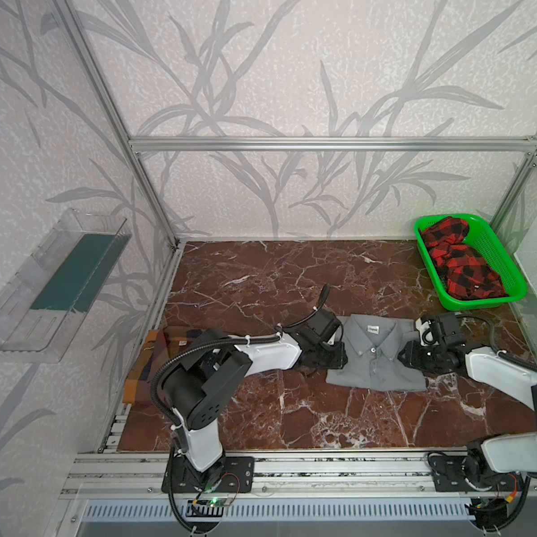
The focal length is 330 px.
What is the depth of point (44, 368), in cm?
70.1
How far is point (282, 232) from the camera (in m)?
1.28
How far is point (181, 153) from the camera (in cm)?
101.1
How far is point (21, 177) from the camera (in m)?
0.64
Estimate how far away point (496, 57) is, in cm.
82.2
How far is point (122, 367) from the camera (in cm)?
97.4
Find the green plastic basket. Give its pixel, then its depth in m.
(480, 237), 1.182 m
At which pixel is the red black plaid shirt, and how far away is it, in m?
(465, 274), 1.067 m
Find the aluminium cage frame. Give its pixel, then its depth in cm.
(138, 145), 96.2 cm
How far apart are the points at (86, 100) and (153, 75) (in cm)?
17.5
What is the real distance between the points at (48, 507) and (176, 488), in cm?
26.4
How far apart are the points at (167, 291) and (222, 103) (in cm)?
62.9
